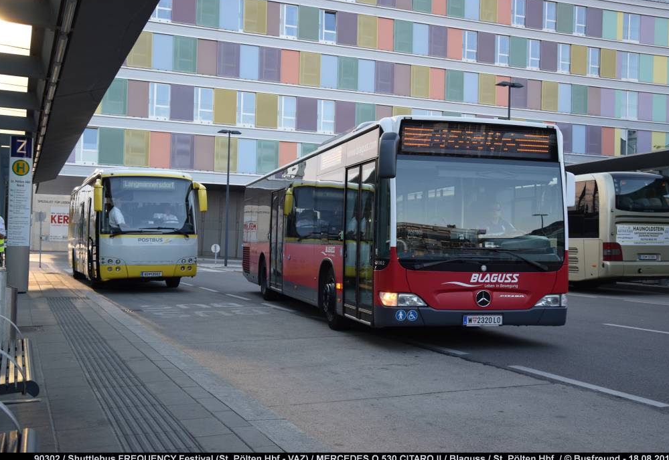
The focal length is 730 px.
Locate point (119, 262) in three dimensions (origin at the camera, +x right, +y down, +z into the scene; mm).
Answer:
(-5510, 832, 18817)

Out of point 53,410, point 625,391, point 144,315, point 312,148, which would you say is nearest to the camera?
point 53,410

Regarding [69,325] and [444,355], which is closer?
[444,355]

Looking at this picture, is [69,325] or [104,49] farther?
[69,325]

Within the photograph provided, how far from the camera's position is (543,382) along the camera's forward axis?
7555 millimetres

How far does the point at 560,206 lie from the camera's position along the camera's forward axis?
9725 millimetres

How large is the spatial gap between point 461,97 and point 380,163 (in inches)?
1857

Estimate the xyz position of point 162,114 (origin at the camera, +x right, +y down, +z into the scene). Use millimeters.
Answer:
(-11363, -7627, 48457)

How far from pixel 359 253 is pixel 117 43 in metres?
4.23

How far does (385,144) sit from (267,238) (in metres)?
8.44

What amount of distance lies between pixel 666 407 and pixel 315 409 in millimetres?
3041

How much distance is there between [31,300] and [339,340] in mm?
8557

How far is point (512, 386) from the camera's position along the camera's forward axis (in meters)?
7.36

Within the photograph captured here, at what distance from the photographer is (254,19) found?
49.8m

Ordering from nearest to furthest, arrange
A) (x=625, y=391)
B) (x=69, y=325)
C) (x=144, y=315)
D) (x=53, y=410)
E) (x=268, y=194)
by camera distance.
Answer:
(x=53, y=410)
(x=625, y=391)
(x=69, y=325)
(x=144, y=315)
(x=268, y=194)

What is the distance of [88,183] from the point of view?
72.0ft

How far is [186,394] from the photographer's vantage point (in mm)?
6547

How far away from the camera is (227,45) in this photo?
4949 centimetres

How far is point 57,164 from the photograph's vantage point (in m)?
27.4

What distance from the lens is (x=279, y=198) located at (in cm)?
1572

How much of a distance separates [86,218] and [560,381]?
54.8 feet

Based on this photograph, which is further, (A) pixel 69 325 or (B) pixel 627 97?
(B) pixel 627 97

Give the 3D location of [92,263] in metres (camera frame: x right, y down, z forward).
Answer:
(-6.53, 0.91, 19.77)
